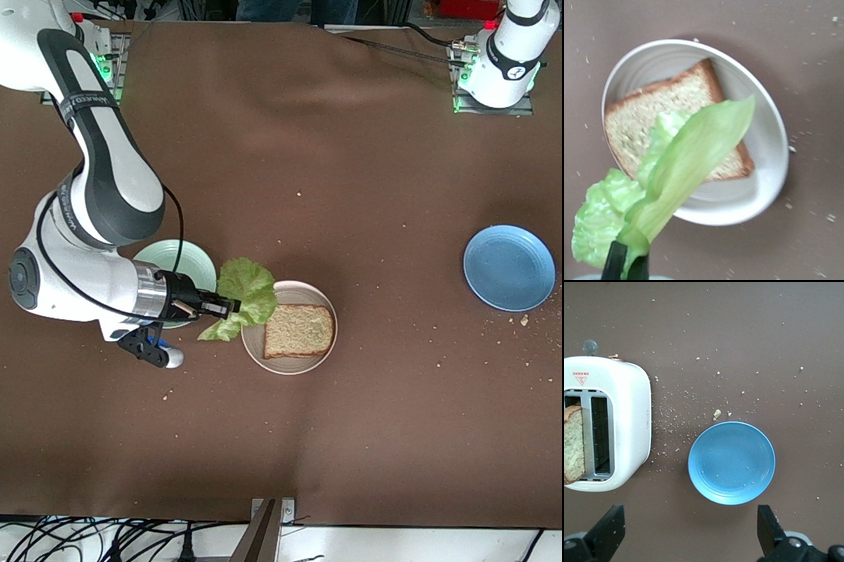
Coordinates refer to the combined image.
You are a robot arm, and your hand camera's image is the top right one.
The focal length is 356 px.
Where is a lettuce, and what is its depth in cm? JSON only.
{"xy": [671, 178], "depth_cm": 16.8}
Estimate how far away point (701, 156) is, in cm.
16.5
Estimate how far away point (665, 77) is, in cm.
34.5
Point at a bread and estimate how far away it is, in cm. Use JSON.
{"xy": [636, 119], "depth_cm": 35.9}
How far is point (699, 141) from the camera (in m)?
0.17
